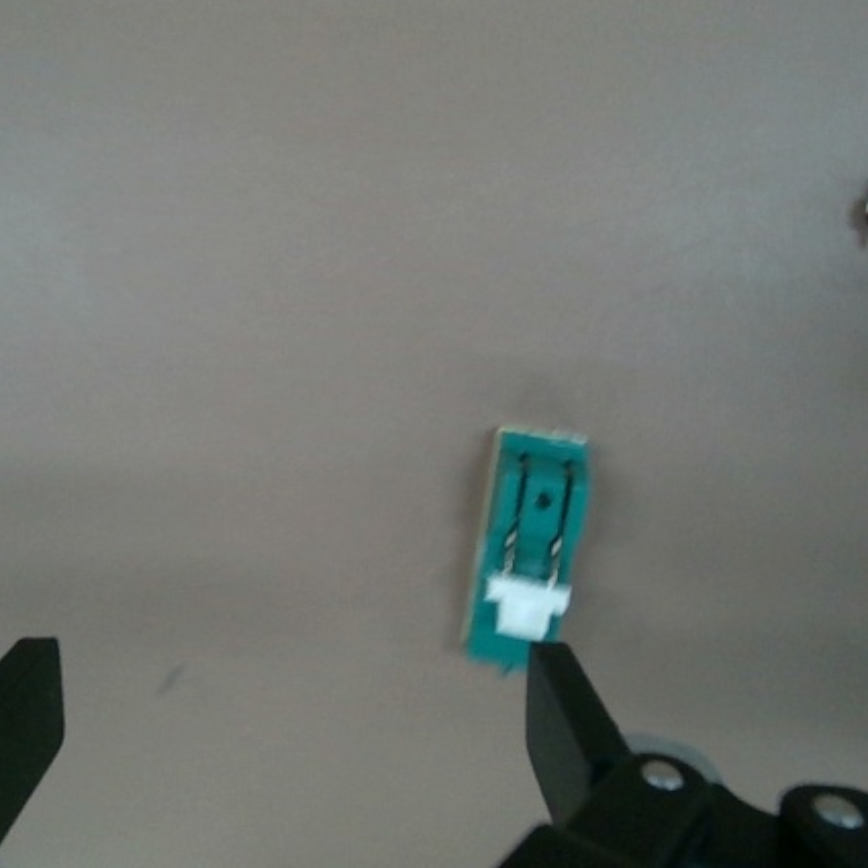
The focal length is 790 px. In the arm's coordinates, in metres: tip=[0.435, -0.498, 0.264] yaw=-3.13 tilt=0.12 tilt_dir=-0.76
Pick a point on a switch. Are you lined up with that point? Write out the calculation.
Switch: pixel (532, 572)
Going straight down, the gripper lands at: (370, 496)
Gap right in the picture ≈ 0.082 m
Gap up in the picture ≈ -0.033 m
Picture right, in the arm's axes = (cos(yaw), sin(yaw)) = (cos(-3.13), sin(-3.13)) = (-1.000, -0.012)
Picture up, in the arm's axes = (-sin(yaw), cos(yaw)) = (0.012, -1.000)
Move = gap right · picture right + gap up · picture up = 0.082 · (-1.000, -0.012) + (-0.033) · (0.012, -1.000) = (-0.082, 0.032) m
Goal = tip + move = (0.435, -0.498) + (-0.082, 0.032) = (0.353, -0.466) m
Distance to move = √((-0.082)² + 0.032²) = 0.088 m
Lined up (within 0.02 m)? 0.088 ≥ 0.02, so no
